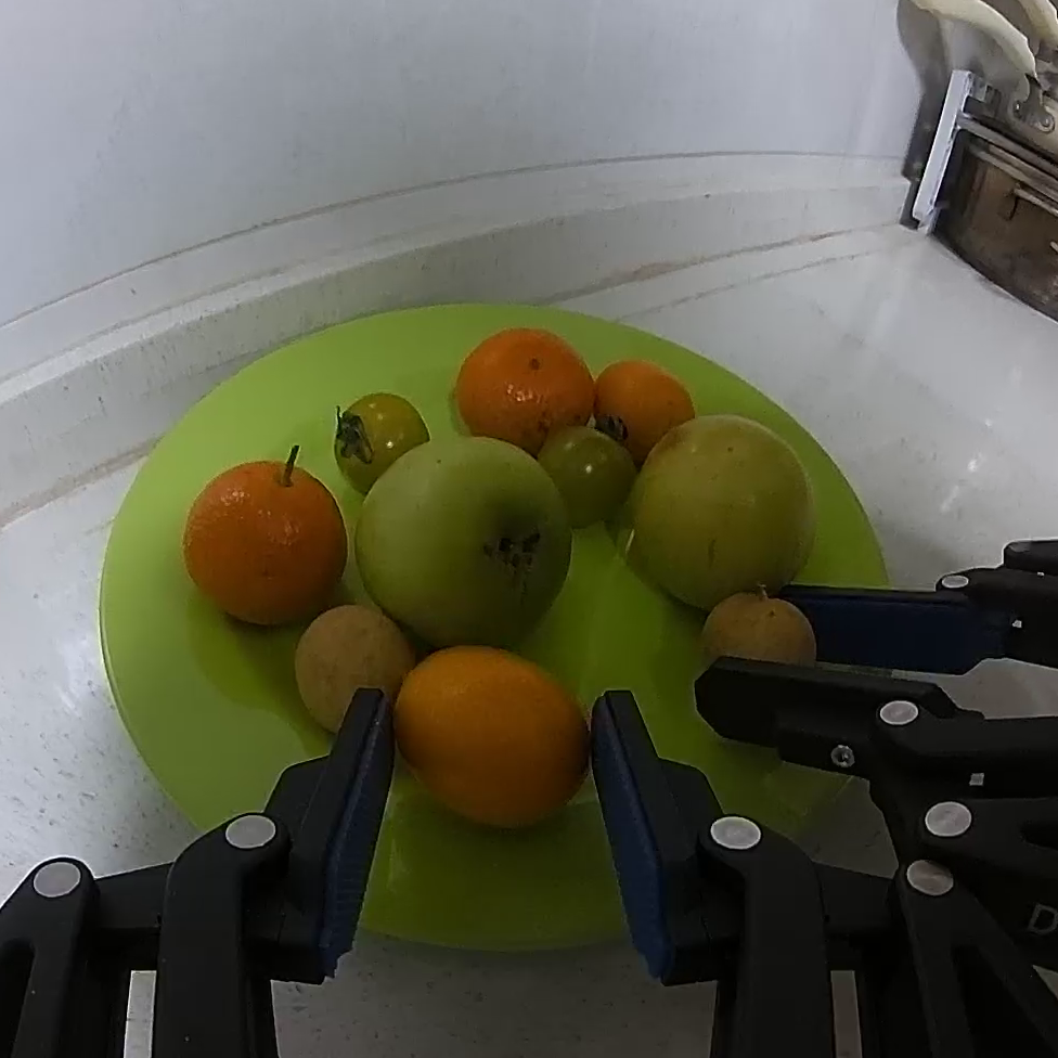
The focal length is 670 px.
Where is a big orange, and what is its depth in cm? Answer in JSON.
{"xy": [490, 734], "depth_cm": 10.9}
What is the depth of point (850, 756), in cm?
10.0
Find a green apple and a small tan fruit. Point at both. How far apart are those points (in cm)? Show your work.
Green apple: pixel (460, 533), depth ~ 13.7 cm
Small tan fruit: pixel (351, 646), depth ~ 13.8 cm
Gap across the image ~ 3.3 cm
Depth gap = 13.8 - 13.7 = 0.1 cm
Total distance = sqrt(gap across the image**2 + depth gap**2) = sqrt(3.3**2 + 0.1**2) = 3.3 cm
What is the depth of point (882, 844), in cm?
13.5
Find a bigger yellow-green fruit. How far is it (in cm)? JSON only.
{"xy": [719, 510], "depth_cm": 14.8}
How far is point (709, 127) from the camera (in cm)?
30.3
